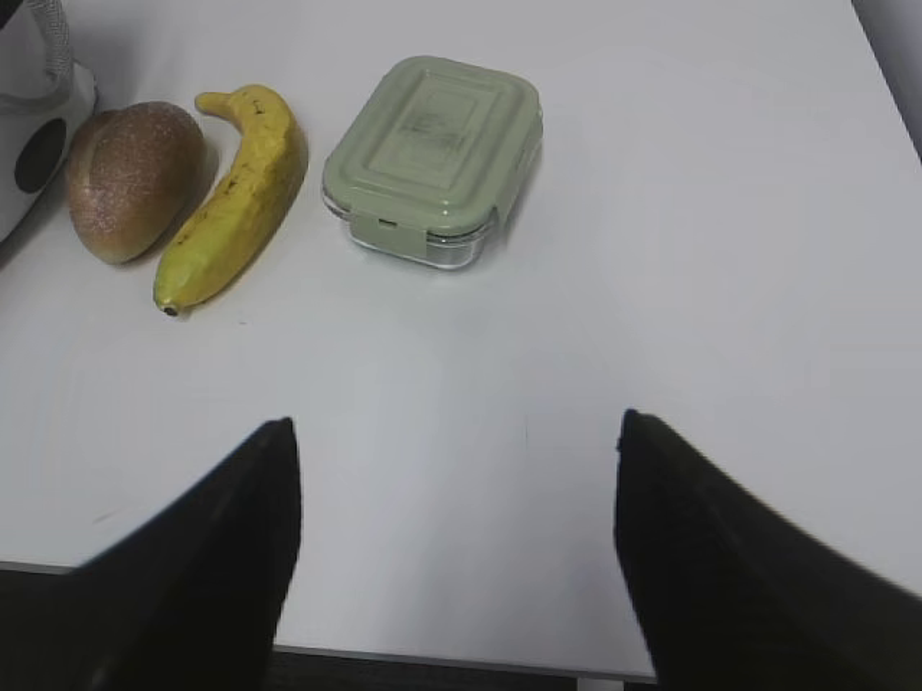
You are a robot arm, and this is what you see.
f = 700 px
Operator: Is 70 cm more than the distance from the fingertips to the bread at <136, 179>? Return a boolean.
Robot: true
Operator: you're the gripper. is the lunch box at <432, 159> less than 20 cm from your fingertips? Return a boolean.
Robot: false
Operator: Along the approach direction, how far is the banana at <238, 189> past the fingertips (centimetres)?
Robot: 31.8 cm
Operator: gripper to the banana at <238, 189>: go left or go right?
Robot: left
